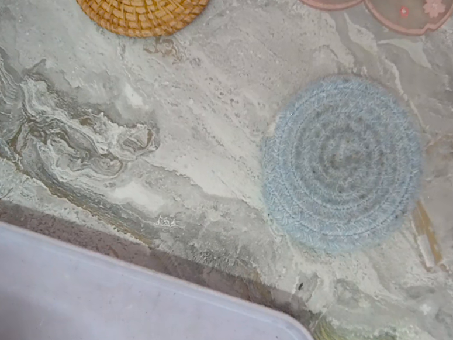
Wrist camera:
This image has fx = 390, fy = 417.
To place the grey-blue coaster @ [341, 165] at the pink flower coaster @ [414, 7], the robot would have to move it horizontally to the right in the image.
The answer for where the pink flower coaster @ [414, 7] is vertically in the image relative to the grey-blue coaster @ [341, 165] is up.
